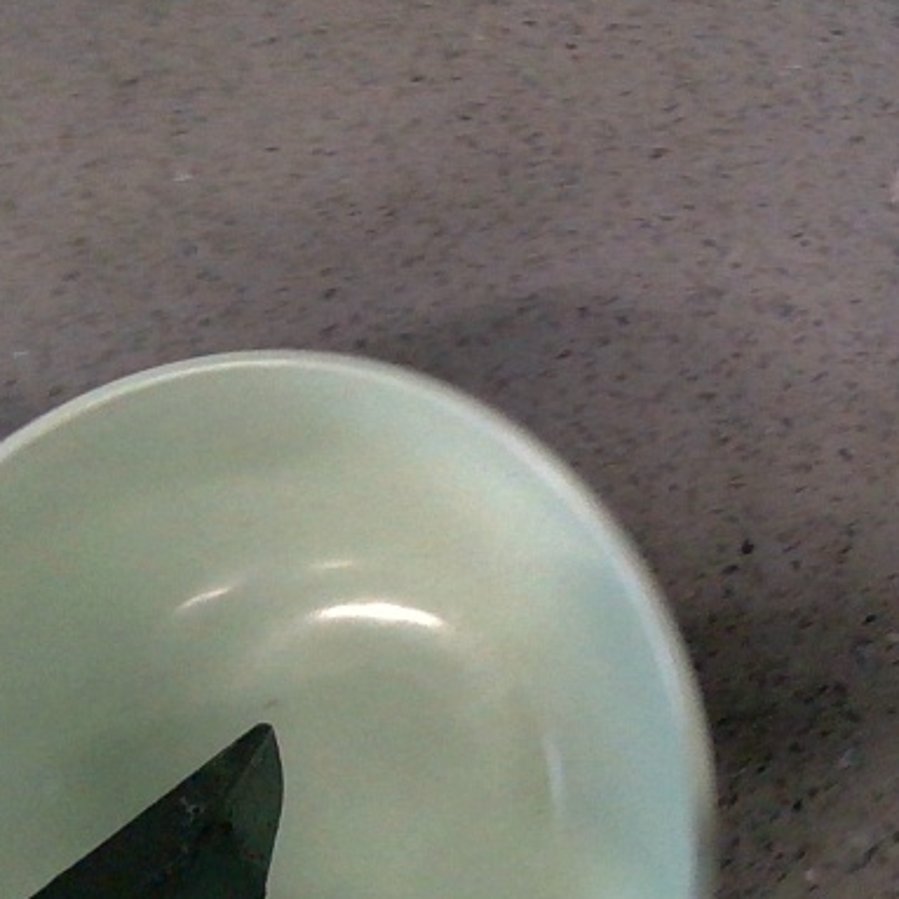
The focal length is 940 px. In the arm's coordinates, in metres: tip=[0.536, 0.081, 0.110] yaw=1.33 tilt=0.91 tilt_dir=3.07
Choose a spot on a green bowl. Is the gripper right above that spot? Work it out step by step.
Green bowl: pixel (308, 543)
Where the gripper would land: (640, 751)
Offset right in the picture ≈ -0.057 m
Offset up in the picture ≈ 0.038 m
Picture right, in the arm's axes = (cos(yaw), sin(yaw)) = (cos(1.33), sin(1.33)) = (0.238, 0.971)
Picture up, in the arm's axes = (-sin(yaw), cos(yaw)) = (-0.971, 0.238)
Move = offset right · picture right + offset up · picture up = -0.057 · (0.238, 0.971) + 0.038 · (-0.971, 0.238) = (-0.050, -0.046) m
Target = tip + move = (0.536, 0.081) + (-0.050, -0.046) = (0.486, 0.035) m
Length of the move = √((-0.050)² + (-0.046)²) = 0.068 m
Lined up (within 0.02 m)? 0.068 ≥ 0.02, so no
